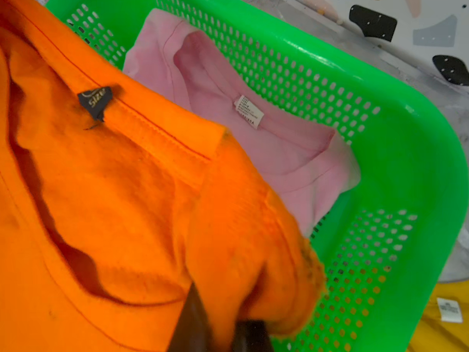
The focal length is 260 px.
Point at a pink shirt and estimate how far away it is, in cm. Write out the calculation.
Location: (276, 146)
Edges: (144, 24), (337, 198)
Apparent size = sqrt((337 - 144)^2 + (198 - 24)^2) = 260 px
Real size: about 25.4 cm
Distance = focal length * real size / apparent size = 260 * 25.4 / 260 = 25.4 cm
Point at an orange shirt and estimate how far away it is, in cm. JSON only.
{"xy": [56, 215], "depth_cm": 13.2}
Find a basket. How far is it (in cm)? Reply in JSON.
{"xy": [424, 170], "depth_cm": 17.6}
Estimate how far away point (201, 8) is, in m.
0.24
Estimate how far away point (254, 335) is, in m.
0.07
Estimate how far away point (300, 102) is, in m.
0.24
